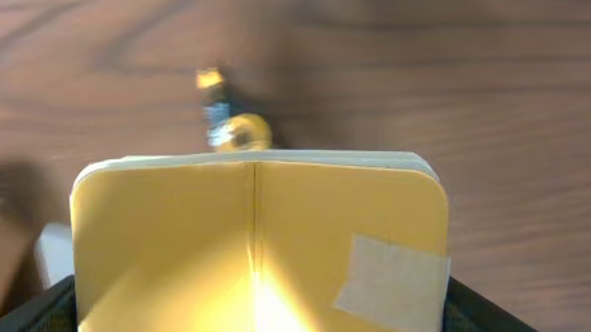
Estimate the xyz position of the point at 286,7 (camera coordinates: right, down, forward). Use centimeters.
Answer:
(-0.6, -9.7, 26.1)

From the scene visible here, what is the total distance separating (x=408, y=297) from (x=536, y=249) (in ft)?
0.664

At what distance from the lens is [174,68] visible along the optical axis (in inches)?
10.79

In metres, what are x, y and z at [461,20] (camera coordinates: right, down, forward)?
(0.093, -0.081, 0.247)

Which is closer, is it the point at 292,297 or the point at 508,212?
the point at 292,297

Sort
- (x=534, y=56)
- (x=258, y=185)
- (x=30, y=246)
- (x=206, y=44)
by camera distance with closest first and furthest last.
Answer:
(x=258, y=185), (x=534, y=56), (x=206, y=44), (x=30, y=246)

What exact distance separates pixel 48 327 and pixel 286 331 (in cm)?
4.2

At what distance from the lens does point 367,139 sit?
10.21 inches

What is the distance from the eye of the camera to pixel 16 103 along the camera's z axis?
0.294 meters

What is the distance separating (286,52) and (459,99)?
10.3 centimetres

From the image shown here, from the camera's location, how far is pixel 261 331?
0.276ft

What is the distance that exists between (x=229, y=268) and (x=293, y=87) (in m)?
0.193

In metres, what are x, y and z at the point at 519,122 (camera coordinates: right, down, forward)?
(0.122, -0.024, 0.247)

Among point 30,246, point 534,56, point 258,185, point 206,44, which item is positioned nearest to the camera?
point 258,185

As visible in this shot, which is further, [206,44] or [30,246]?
[30,246]

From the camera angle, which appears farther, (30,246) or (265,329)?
(30,246)

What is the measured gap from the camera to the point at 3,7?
0.291 metres

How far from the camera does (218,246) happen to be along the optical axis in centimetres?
8.2

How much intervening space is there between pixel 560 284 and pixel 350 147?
0.443 feet

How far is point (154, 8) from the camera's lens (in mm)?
273

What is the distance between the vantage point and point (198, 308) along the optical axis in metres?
0.083

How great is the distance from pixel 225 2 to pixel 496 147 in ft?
0.596

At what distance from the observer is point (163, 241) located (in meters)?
0.081
